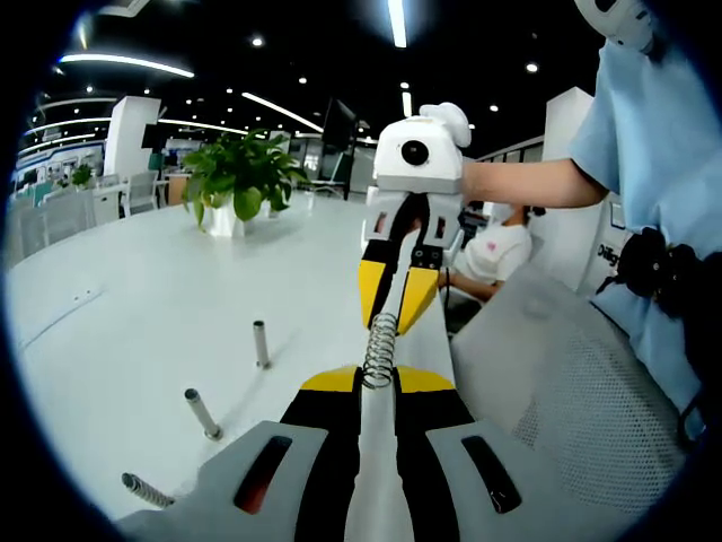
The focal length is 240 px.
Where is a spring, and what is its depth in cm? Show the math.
Location: (380, 351)
Edges: (367, 350), (394, 352)
Span in the image = sqrt((394 - 367)^2 + (352 - 350)^2) = 27 px
Physical span: about 1.5 cm
Depth = focal length * physical span / span in the image = 240 * 1.5 / 27 = 13.3 cm
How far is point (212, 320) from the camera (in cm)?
26.9
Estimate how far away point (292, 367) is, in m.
0.24
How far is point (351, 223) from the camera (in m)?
1.01
